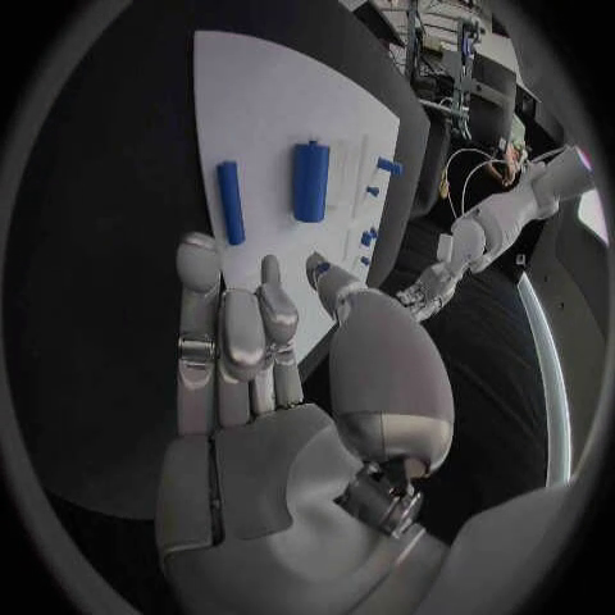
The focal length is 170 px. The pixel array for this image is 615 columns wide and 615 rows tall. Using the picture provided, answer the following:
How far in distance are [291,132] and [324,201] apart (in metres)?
0.06

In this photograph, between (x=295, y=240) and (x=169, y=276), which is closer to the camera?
(x=169, y=276)

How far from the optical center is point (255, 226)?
0.15m

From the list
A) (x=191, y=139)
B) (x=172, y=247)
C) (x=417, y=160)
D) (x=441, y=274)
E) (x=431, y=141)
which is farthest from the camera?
(x=431, y=141)

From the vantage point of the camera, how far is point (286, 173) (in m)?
0.15

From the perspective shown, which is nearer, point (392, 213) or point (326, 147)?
point (326, 147)

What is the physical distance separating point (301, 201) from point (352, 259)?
8.60 inches

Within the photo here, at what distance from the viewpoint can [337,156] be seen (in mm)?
184

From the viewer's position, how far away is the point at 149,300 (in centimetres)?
10.5

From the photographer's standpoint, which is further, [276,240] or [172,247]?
[276,240]

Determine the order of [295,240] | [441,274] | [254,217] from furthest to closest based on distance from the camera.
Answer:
[441,274]
[295,240]
[254,217]

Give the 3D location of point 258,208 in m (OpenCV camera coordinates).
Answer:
(-0.041, -0.072, 0.145)

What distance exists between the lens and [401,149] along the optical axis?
1.052 ft

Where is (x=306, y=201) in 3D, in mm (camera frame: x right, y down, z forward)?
(3, -81, 154)

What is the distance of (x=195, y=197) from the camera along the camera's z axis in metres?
0.10

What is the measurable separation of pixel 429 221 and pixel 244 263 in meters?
3.29

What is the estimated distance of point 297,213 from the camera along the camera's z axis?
0.542ft

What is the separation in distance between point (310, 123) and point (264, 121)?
55mm

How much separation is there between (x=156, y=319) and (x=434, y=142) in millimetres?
1653

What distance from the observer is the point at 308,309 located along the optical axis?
292 mm

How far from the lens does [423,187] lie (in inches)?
42.53

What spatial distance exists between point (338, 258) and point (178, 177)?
0.26m

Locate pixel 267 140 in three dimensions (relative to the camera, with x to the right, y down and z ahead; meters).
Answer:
(-0.031, -0.112, 0.117)
